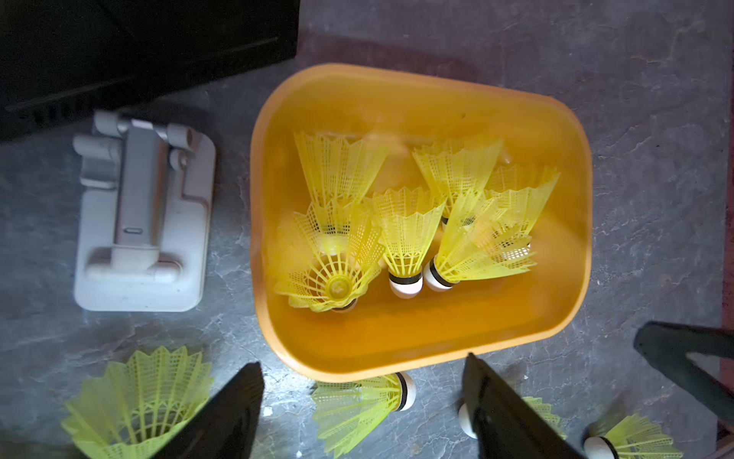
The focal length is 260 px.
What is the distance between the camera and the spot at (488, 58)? Approximately 0.247 m
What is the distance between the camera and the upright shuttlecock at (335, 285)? Approximately 0.172 m
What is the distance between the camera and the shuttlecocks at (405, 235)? Approximately 0.168 m
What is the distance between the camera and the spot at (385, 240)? Approximately 0.172 m
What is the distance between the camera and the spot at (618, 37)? Approximately 0.300 m
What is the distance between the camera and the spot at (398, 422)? Approximately 0.231 m
